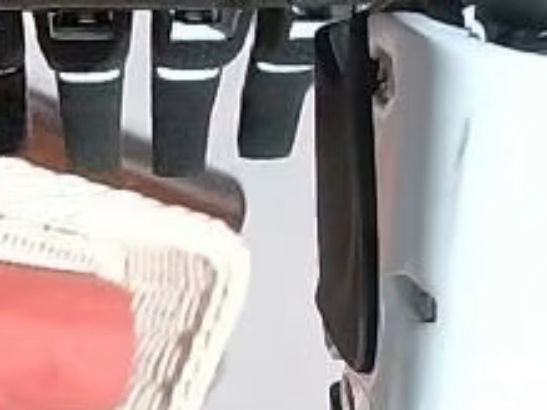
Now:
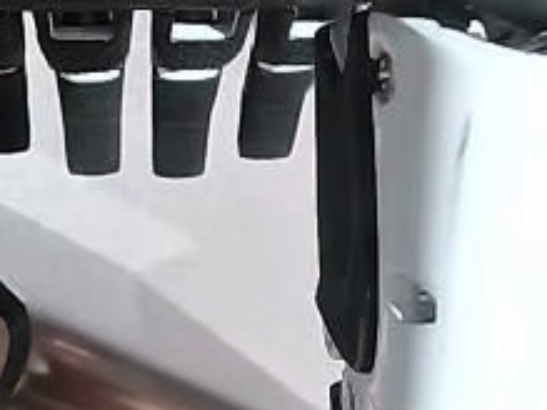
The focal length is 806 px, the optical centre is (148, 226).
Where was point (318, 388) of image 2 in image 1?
hidden
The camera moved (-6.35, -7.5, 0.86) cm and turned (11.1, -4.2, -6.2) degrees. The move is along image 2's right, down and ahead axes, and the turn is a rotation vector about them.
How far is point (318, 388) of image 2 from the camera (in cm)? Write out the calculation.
Match in image 1: hidden, so can't triangulate
Depth: about 86.9 cm
